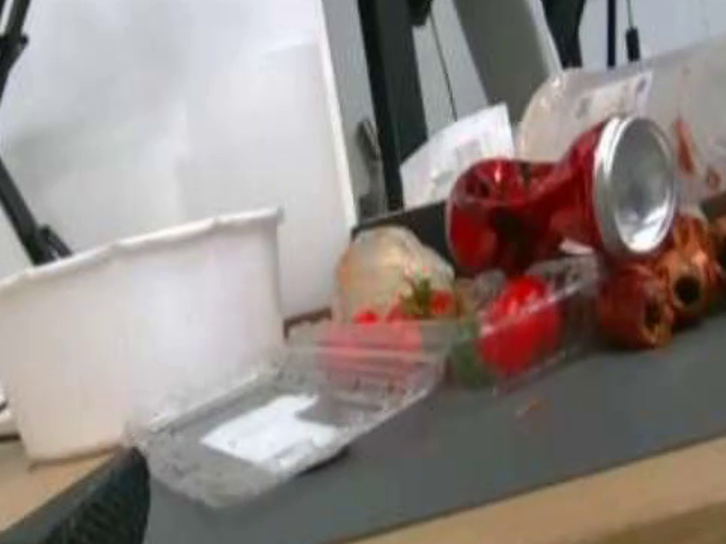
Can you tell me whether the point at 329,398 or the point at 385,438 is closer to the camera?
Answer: point at 385,438
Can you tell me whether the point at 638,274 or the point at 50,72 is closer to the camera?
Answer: point at 638,274
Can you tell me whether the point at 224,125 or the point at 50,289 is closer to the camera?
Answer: point at 50,289
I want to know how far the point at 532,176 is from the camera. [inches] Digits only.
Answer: 17
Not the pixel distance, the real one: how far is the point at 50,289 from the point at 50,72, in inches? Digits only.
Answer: 18
